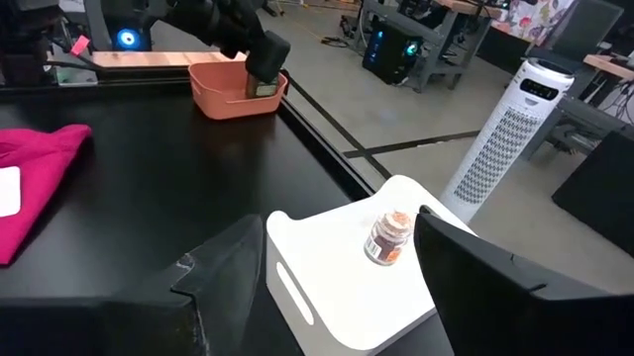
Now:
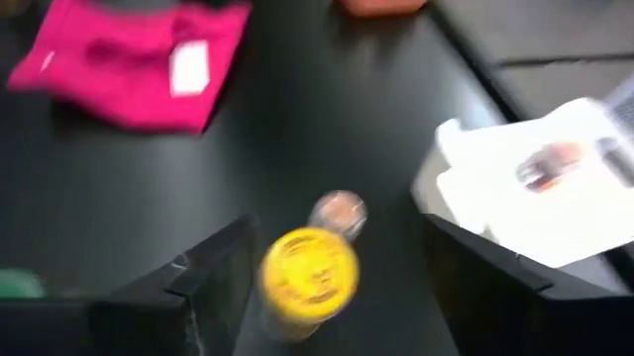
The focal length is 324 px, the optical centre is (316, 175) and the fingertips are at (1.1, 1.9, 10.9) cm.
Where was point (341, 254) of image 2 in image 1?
out of view
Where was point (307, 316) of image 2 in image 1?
out of view
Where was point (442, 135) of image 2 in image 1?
[270, 228]
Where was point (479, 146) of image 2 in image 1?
[314, 231]
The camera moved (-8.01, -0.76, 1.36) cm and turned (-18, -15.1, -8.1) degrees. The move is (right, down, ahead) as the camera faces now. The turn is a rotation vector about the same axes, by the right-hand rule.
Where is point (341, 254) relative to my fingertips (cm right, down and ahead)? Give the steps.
Same point in image 1: out of view, so can't triangulate
Depth ≈ 17.8 cm
Right of the camera = (x − centre x) × depth ÷ focal length = (341 − 316) × 17.8 ÷ 324 = 1.4 cm
Down from the camera = (y − centre y) × depth ÷ focal length = (254 − 175) × 17.8 ÷ 324 = 4.3 cm
From the fingertips = (right, down, depth) − fingertips = (1.4, 4.3, 17.8) − (1.1, 1.9, 10.9) = (0.3, 2.4, 6.9) cm
Between the fingers? no
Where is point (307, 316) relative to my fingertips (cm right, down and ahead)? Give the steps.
Same point in image 1: out of view, so can't triangulate
Depth ≈ 16.0 cm
Right of the camera = (x − centre x) × depth ÷ focal length = (307 − 316) × 16.0 ÷ 324 = -0.4 cm
Down from the camera = (y − centre y) × depth ÷ focal length = (316 − 175) × 16.0 ÷ 324 = 7.0 cm
From the fingertips = (right, down, depth) − fingertips = (-0.4, 7.0, 16.0) − (1.1, 1.9, 10.9) = (-1.5, 5.1, 5.1) cm
Between the fingers? no
